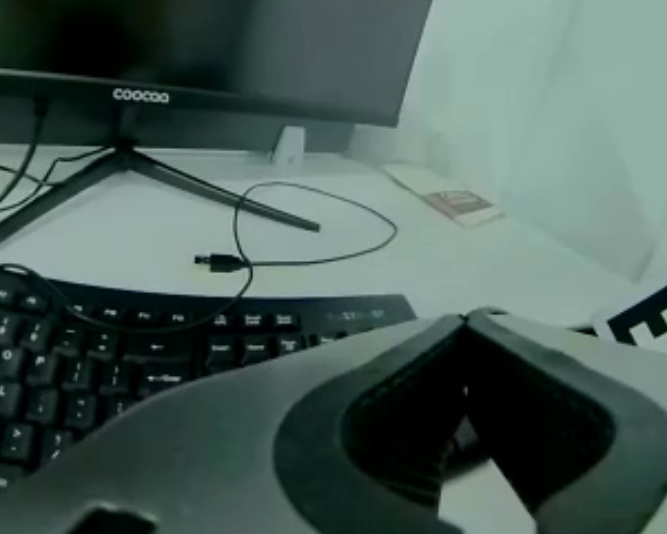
> distance camera the spot at [231, 227]
(Unit: meters) Just the number.
0.332
> distance camera the spot at [391, 147]
(Unit: meters) Just the number.
0.585
> distance camera the spot at [663, 180]
(Unit: meters) Just the number.
0.327
> distance camera the spot at [193, 260]
(Unit: meters) Just the number.
0.283
> distance camera the spot at [610, 127]
(Unit: meters) Just the number.
0.368
> distance camera the spot at [594, 386]
(Unit: meters) Just the number.
0.060
> distance the spot at [663, 180] and the spot at [395, 187]
(Unit: meters) Just the number.
0.434
> At what distance from the camera does the spot at [395, 187] appear (meters)? Just the number.
0.523
